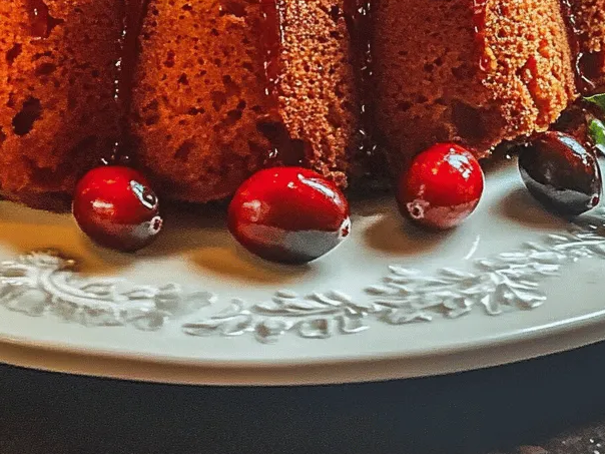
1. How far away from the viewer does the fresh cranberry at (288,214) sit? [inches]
15.8 inches.
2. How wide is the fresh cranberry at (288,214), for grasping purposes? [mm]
18 millimetres.
